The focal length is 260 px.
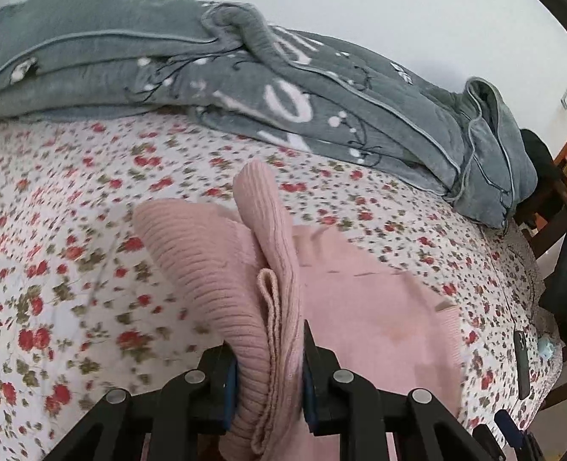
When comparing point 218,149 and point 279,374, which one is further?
point 218,149

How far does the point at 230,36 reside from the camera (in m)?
0.372

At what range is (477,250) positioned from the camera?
0.492 m

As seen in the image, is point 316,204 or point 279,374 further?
point 316,204

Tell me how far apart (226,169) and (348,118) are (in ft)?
0.812

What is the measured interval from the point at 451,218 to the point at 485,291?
19.8 cm

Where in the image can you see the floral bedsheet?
(38, 263)

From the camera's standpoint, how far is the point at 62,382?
132 mm

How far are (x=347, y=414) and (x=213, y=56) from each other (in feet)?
1.611

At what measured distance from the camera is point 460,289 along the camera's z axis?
0.365 m

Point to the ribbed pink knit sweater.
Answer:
[229,271]

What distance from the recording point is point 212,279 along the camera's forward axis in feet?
0.324

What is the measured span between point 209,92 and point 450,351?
50.5 centimetres

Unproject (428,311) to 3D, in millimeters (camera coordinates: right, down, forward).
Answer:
(179, 93, 272)

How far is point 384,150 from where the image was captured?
49.6 cm

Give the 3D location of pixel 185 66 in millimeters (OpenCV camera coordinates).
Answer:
(-156, -279, 353)

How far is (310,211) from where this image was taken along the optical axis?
375 mm

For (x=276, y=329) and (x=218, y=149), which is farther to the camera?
(x=218, y=149)

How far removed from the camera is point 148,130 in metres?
0.391
